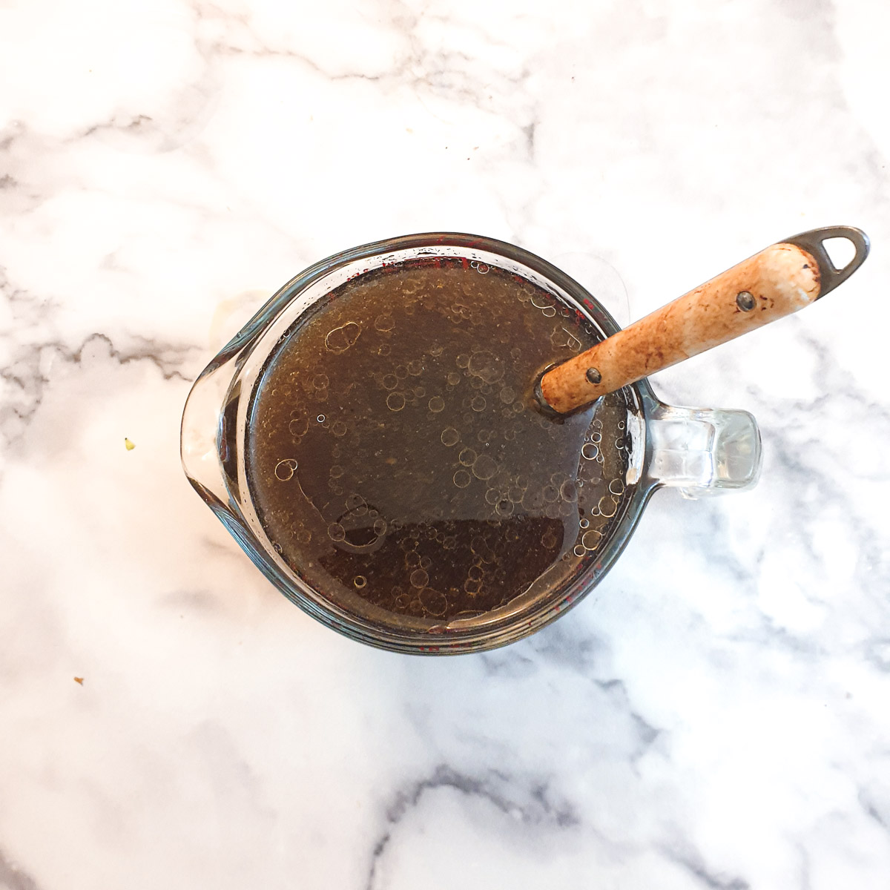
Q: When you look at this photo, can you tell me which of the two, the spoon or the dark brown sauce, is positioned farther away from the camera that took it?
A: The dark brown sauce is further away.
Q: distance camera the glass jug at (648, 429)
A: Looks like 34.3 cm.
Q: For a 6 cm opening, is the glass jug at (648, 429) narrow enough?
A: no
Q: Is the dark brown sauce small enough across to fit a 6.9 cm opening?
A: no
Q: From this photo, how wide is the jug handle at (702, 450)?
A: Approximately 2.9 cm.
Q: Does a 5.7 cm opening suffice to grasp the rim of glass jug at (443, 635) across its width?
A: no
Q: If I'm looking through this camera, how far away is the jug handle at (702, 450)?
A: I'd estimate 34.3 cm.
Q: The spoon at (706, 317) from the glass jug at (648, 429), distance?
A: About 8.6 cm apart.
